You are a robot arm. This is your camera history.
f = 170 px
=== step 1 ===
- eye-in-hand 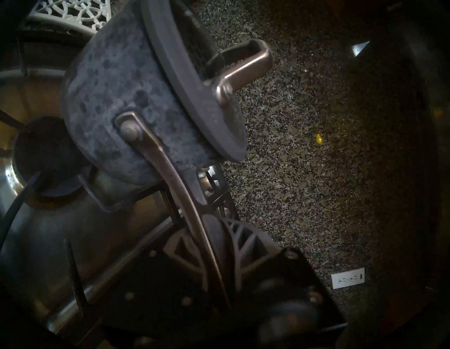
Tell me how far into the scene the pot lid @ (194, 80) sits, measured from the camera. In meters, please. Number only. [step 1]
0.075
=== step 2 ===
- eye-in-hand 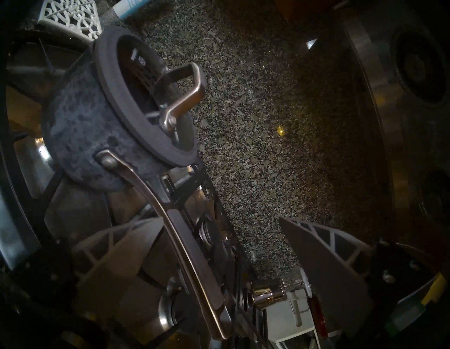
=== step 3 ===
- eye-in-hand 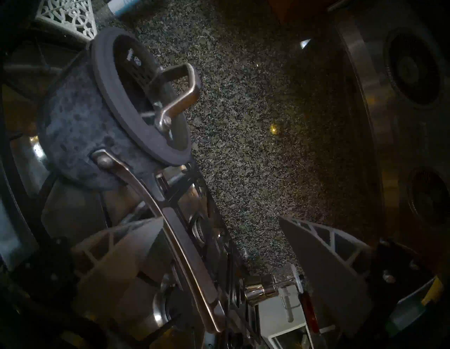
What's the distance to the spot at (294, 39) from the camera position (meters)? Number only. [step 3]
0.483
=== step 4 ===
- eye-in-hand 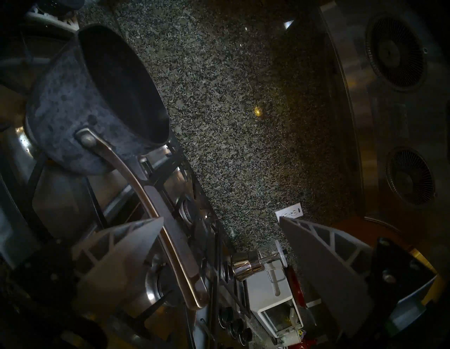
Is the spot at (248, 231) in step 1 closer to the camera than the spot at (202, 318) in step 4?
Yes.
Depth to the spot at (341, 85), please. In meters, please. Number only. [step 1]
0.384
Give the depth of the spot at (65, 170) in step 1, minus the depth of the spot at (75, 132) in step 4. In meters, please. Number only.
0.030
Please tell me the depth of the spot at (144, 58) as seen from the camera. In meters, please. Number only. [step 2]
0.146
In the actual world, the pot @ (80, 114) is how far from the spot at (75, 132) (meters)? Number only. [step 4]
0.017
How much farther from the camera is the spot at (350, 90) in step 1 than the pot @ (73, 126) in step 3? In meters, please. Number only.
0.266
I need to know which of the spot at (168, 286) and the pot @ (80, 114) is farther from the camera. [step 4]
spot at (168, 286)
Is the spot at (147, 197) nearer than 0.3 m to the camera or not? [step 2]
Yes.
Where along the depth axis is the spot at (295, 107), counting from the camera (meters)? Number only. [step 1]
0.433
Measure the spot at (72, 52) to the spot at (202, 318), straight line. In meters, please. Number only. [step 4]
0.448
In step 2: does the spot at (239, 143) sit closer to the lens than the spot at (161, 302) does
No.
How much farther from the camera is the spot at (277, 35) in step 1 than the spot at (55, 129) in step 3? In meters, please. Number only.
0.291
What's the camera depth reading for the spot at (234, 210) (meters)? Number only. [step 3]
0.658
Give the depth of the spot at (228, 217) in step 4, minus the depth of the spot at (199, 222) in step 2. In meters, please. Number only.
0.340
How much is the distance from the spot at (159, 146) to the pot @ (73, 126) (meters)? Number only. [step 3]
0.068
